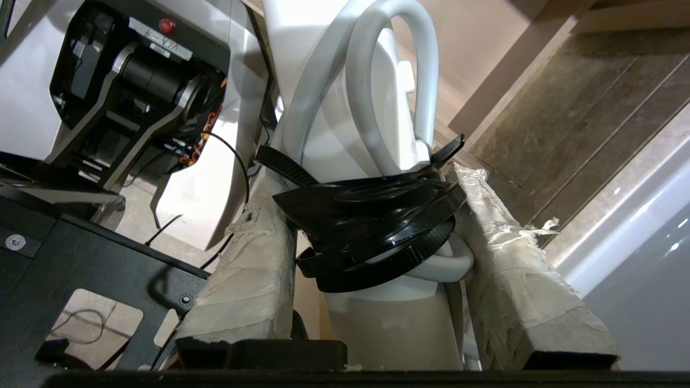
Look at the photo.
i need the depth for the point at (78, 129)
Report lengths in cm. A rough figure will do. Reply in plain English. The point at (78, 129) lies at roughly 78cm from the camera.
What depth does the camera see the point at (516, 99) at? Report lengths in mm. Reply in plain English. From where the picture was taken, the point at (516, 99) is about 851mm away.
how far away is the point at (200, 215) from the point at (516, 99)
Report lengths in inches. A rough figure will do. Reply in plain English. The point at (516, 99) and the point at (200, 215) are 33in apart.
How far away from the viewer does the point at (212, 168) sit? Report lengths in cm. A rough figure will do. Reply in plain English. Looking through the camera, the point at (212, 168) is about 86cm away.
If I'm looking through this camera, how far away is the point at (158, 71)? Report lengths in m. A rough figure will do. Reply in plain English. The z-distance from the camera to the point at (158, 71) is 0.77m.
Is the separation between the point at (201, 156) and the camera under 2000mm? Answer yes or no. Yes
